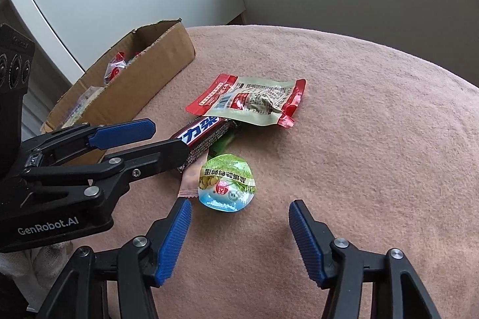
Query: Would you mind estimating how wide the small green snack packet near (226, 185) is? Use a full sentence.
Result: The width of the small green snack packet near (226, 185) is 0.039 m.
Query: Please compare the pink cloth and the cardboard box and say which is nearer to the camera. Use a full sentence.
Result: Of the pink cloth and the cardboard box, the one in front from the camera's view is the pink cloth.
